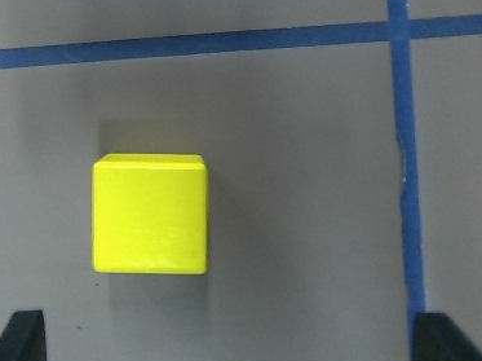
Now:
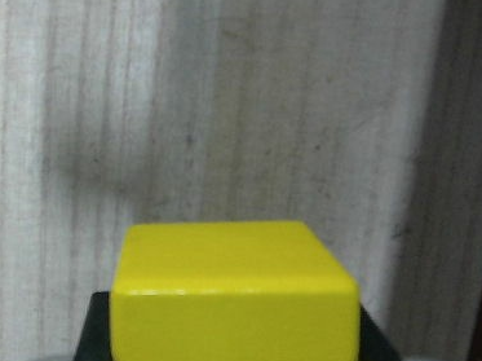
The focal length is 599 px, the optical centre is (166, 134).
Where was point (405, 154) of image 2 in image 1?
out of view
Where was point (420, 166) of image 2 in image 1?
out of view
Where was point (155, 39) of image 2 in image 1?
out of view
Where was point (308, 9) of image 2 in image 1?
out of view
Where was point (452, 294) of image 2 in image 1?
out of view
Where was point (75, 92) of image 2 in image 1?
out of view
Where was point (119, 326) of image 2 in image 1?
moved
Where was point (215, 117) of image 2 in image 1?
out of view
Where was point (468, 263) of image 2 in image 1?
out of view
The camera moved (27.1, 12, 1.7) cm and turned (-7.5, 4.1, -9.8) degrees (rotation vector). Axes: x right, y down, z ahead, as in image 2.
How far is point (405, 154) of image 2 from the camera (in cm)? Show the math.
Match in image 1: out of view, so can't triangulate
Estimated depth ≈ 20.1 cm
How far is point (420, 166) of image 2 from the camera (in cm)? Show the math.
Match in image 1: out of view, so can't triangulate
Estimated depth ≈ 20.2 cm
